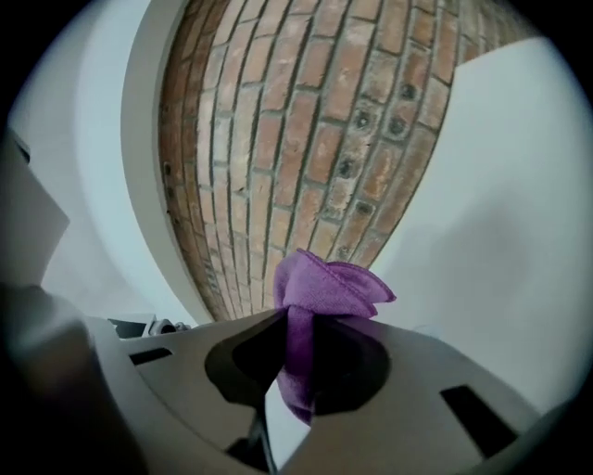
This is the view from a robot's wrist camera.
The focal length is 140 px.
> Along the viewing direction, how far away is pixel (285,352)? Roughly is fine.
0.09 m
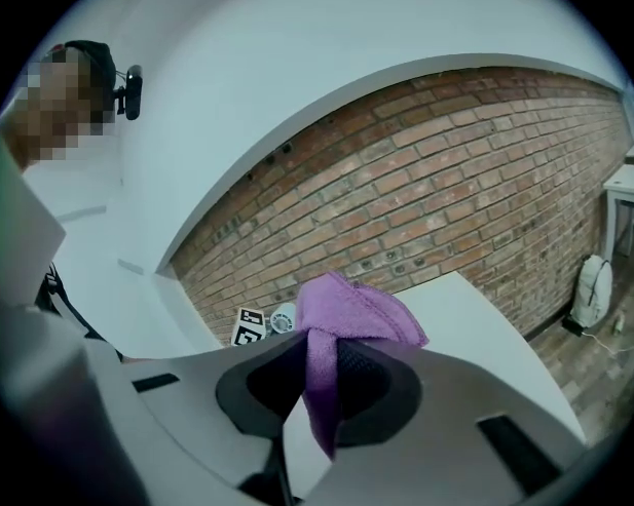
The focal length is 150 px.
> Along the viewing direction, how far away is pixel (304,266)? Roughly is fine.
0.64 m
